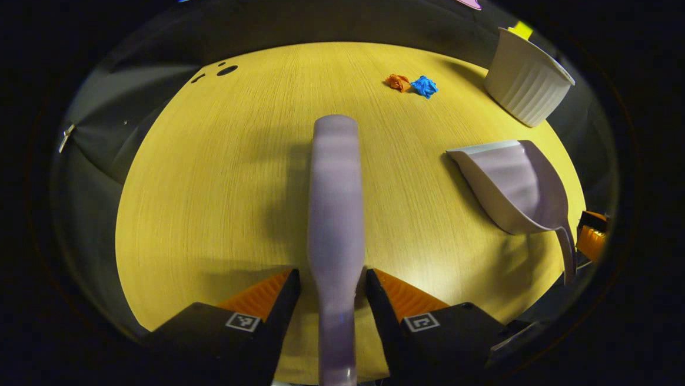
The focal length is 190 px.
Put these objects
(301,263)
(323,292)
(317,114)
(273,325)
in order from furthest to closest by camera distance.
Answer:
(317,114) → (301,263) → (323,292) → (273,325)

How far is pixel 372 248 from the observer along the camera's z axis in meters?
0.152

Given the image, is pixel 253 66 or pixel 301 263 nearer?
pixel 301 263

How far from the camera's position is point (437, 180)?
183 mm

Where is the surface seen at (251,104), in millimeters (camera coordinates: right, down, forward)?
(-130, -145, 221)

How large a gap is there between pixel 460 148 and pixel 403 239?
0.493 feet

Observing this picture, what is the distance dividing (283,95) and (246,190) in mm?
171

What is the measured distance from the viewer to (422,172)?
18.6 cm

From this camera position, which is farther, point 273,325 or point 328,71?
point 328,71

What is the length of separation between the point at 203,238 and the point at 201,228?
0.012 meters

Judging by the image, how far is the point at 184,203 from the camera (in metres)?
0.155

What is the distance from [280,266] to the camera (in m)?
0.140

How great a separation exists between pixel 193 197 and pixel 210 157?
5.9 cm

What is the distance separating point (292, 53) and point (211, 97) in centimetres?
21.6

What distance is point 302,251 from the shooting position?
14.7cm

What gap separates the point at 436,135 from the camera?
211 mm

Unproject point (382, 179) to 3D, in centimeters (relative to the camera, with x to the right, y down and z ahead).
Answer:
(3.9, -1.5, 18.0)

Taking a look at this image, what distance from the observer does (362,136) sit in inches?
7.94

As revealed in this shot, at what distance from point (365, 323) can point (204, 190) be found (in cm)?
21.5

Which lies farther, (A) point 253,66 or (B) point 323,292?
(A) point 253,66

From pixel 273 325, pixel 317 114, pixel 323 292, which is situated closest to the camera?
pixel 273 325

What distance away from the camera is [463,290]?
5.31 inches

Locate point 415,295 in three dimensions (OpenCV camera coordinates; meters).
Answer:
(0.046, 0.073, 0.096)
